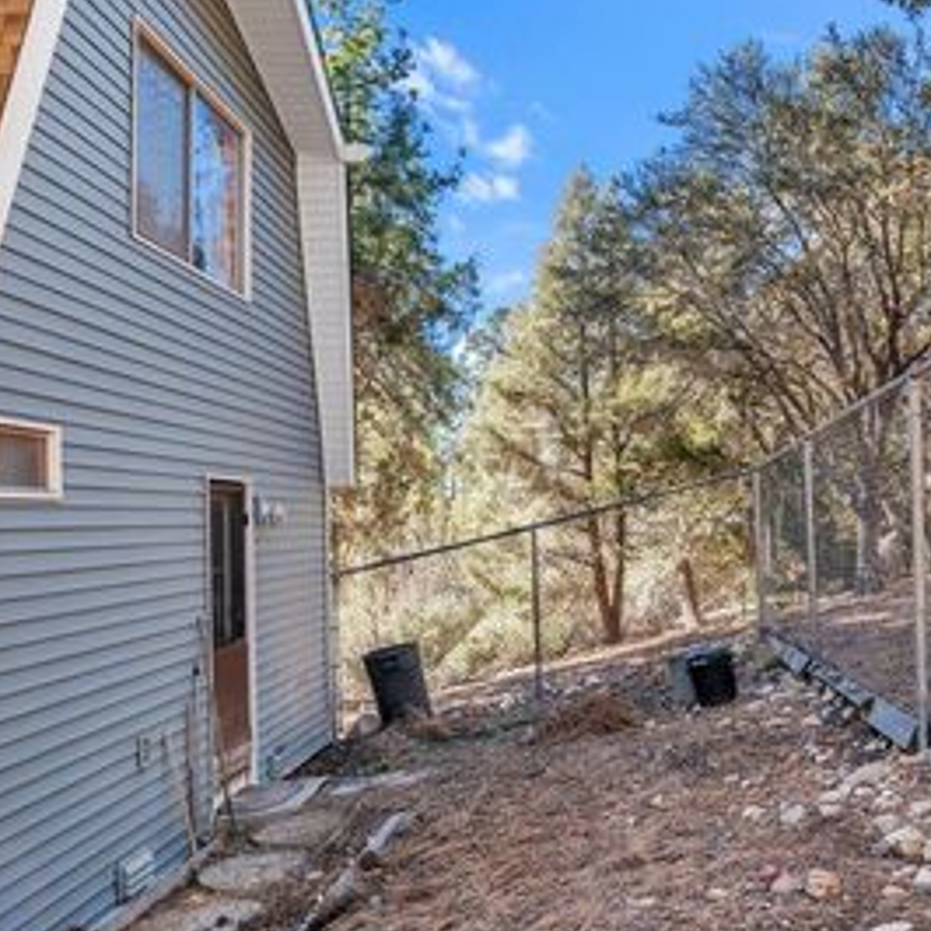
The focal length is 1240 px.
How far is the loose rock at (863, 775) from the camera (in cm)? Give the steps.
Edges: (842, 781), (890, 768)
True size ≈ 18.2 cm
Size in pixels = sqrt((890 - 842)^2 + (781 - 768)^2) = 50 px
Depth = focal length * true size / size in pixels = 1240 * 18.2 / 50 = 451.4 cm
